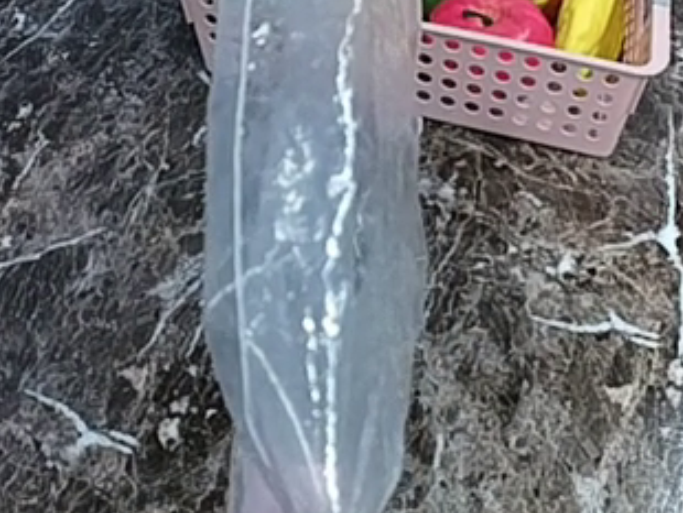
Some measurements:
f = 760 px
Question: Need depth of the surface at <91, 210> from the camera.
A: 1.96 metres B: 0.92 metres C: 0.20 metres D: 0.43 metres
Answer: D

Question: How far is the surface at <177, 91> from where the picture was taken?
A: 0.70 metres B: 0.48 metres
Answer: B

Question: If you measured straight from the surface at <600, 223> to the surface at <177, 91> with a ruler, what would you get?
A: 0.95 metres B: 1.76 metres C: 0.28 metres D: 0.52 metres
Answer: C

Question: So which is further, the surface at <258, 353> or the surface at <600, 223>?
A: the surface at <600, 223> B: the surface at <258, 353>
Answer: A

Question: what is distance of the surface at <210, 375> to the camera
A: 0.38 metres B: 0.75 metres
Answer: A

Question: Give the 3D distance separating the surface at <87, 86> and the surface at <640, 324>.
A: 0.21 metres B: 0.38 metres C: 0.70 metres
Answer: B

